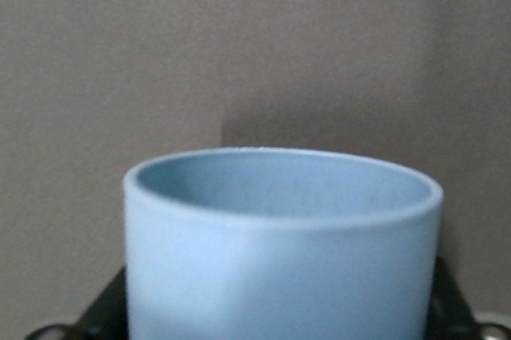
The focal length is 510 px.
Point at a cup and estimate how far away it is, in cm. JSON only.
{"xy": [282, 262], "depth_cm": 9.7}
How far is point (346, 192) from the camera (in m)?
0.156
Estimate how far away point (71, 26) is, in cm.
17.4
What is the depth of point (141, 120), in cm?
17.1
